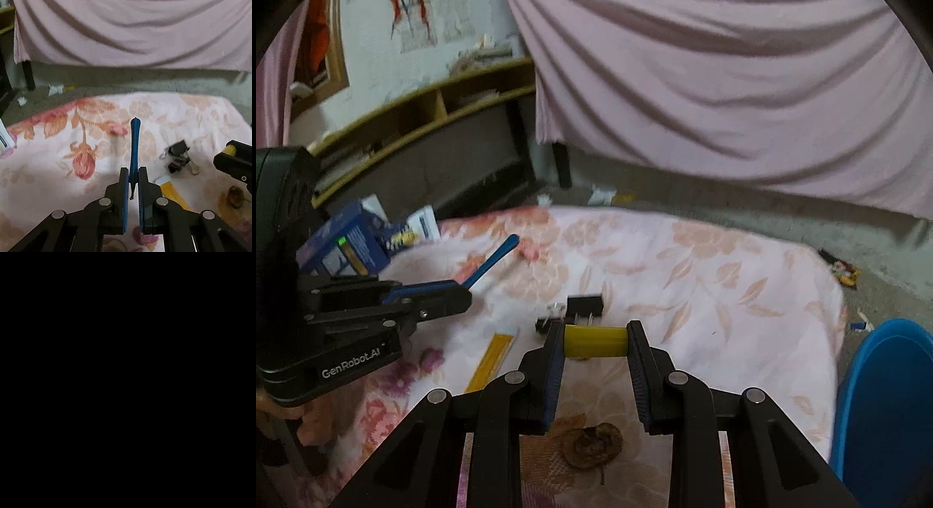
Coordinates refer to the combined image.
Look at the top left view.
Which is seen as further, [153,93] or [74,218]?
[153,93]

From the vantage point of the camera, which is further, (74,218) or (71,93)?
(71,93)

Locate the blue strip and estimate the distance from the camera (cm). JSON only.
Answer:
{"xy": [134, 147], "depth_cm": 12.1}

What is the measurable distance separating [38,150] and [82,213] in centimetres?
9.6

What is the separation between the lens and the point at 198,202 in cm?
10.8

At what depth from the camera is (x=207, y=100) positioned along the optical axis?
0.726 feet

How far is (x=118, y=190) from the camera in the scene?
0.089 metres

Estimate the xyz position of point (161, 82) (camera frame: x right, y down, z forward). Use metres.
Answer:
(0.261, -0.327, 1.078)

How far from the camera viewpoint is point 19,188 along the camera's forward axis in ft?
0.318

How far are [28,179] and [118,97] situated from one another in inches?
5.85

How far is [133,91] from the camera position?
3.570 ft

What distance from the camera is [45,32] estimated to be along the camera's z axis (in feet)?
2.168

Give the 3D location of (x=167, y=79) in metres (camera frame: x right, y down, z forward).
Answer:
(0.302, -0.346, 1.061)

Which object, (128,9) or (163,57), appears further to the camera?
(163,57)

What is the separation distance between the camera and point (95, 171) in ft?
0.416

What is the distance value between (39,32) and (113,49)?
18.50 inches

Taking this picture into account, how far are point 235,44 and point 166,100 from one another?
0.993 metres

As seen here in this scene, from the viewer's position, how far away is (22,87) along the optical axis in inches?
40.60
